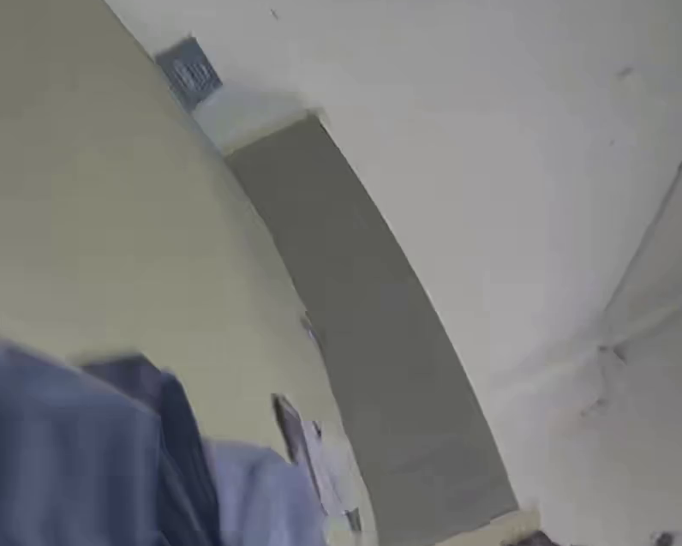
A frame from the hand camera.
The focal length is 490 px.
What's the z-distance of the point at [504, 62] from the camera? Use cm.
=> 165.4 centimetres.
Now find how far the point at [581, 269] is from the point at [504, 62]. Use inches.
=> 88.4 inches.
